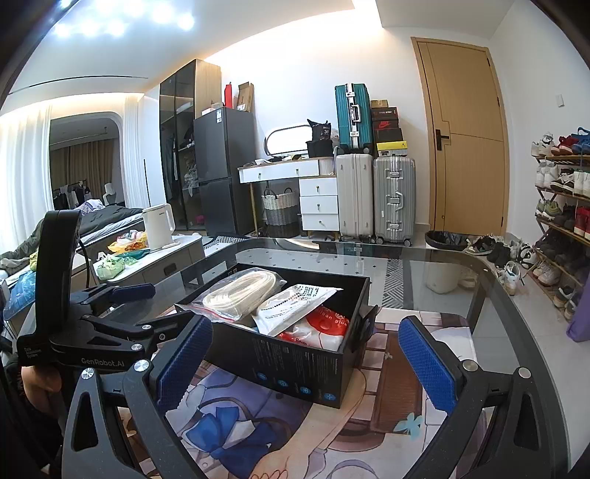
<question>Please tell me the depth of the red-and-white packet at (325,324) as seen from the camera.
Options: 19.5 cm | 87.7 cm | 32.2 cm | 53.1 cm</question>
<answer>19.5 cm</answer>
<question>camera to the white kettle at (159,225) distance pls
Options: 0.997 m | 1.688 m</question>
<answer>0.997 m</answer>
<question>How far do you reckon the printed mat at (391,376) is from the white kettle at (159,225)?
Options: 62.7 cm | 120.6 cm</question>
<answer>120.6 cm</answer>
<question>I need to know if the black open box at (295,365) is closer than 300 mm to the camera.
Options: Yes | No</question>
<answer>Yes</answer>
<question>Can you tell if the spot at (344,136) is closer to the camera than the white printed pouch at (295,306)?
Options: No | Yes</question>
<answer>No</answer>
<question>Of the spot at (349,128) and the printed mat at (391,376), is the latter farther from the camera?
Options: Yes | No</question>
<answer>No</answer>
